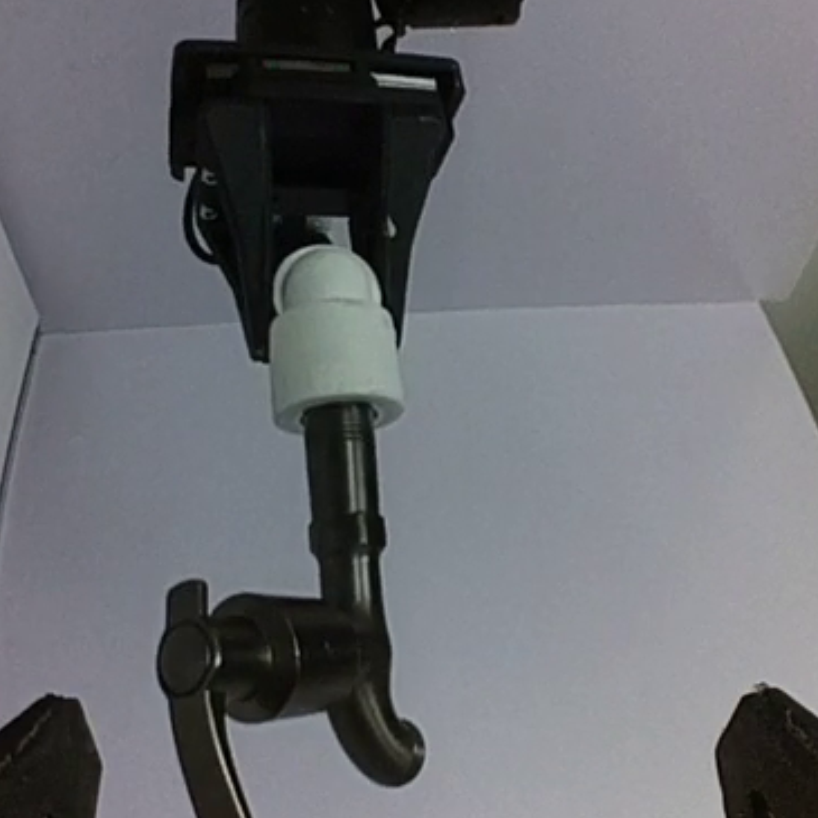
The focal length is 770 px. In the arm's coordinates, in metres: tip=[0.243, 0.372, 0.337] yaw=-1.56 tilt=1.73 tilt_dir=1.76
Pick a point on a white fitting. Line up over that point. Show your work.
White fitting: at (330, 335)
Spot straight below the gripper: left of the picture
Offset right in the picture ≈ -0.129 m (measured in the arm's xy plane; from this camera angle, the point appears right of the landing spot)
Offset up in the picture ≈ -0.024 m
Picture right, in the arm's axes = (cos(yaw), sin(yaw)) = (cos(-1.56), sin(-1.56)) = (0.011, -1.000)
Picture up, in the arm's axes = (-sin(yaw), cos(yaw)) = (1.000, 0.011)
Move = offset right × picture right + offset up × picture up = -0.129 × (0.011, -1.000) + (-0.024) × (1.000, 0.011) = (-0.025, 0.129) m
Target = tip + move = (0.243, 0.372) + (-0.025, 0.129) = (0.218, 0.501) m
Distance to move = √((-0.025)² + 0.129²) = 0.131 m
Already lined up (within 0.02 m)? 0.131 ≥ 0.02, so no
